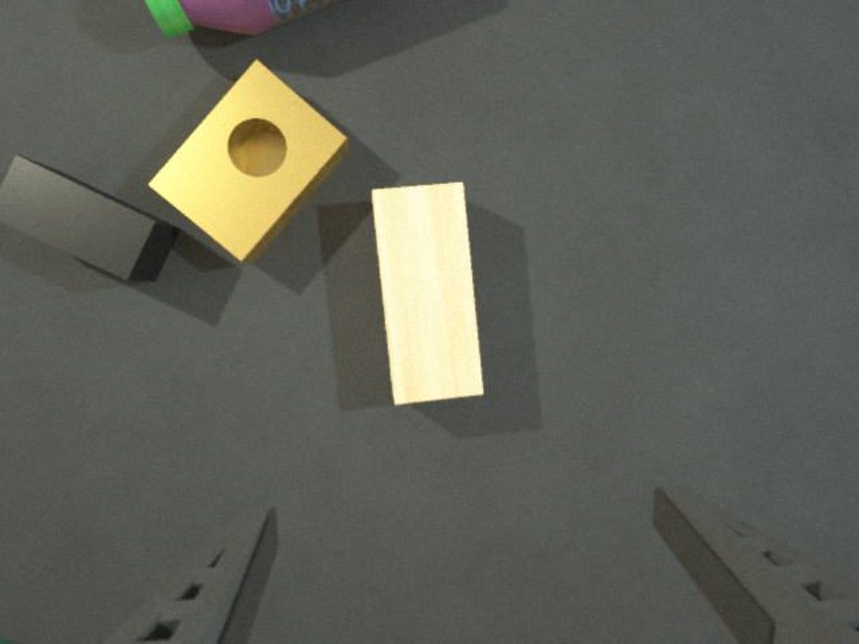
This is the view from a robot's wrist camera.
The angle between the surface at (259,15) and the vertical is 15°.
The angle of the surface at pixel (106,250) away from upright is 90°.
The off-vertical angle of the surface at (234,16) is 17°.
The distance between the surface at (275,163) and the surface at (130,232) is 81 mm.
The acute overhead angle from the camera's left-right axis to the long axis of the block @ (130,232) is 26°.
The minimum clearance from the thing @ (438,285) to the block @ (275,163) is 26 mm.
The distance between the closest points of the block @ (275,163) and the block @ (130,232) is 9 mm.
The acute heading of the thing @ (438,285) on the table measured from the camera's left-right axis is 84°.
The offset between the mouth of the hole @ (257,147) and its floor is 25 mm.
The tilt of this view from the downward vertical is 6°.
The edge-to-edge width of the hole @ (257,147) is 28 mm.
